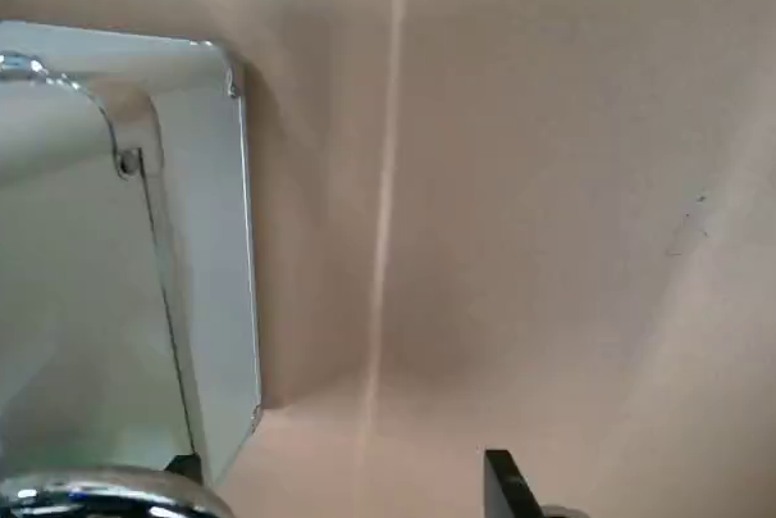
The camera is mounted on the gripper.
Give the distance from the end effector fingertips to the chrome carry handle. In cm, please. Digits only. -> 8.9
